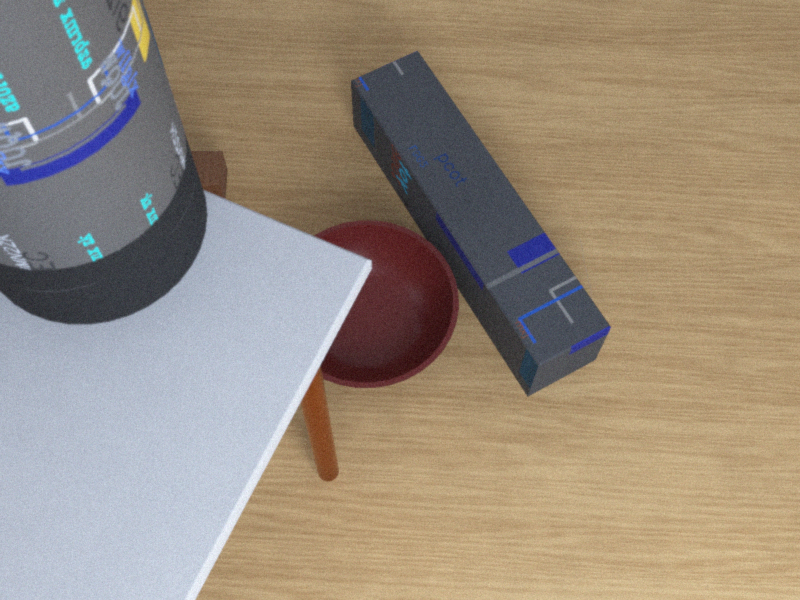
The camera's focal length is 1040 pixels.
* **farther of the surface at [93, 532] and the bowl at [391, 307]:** The bowl at [391, 307]
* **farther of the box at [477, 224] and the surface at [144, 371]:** The box at [477, 224]
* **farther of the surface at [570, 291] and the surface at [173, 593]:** The surface at [570, 291]
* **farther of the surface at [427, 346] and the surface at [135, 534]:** The surface at [427, 346]
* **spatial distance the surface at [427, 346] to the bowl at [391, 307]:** 1.4in
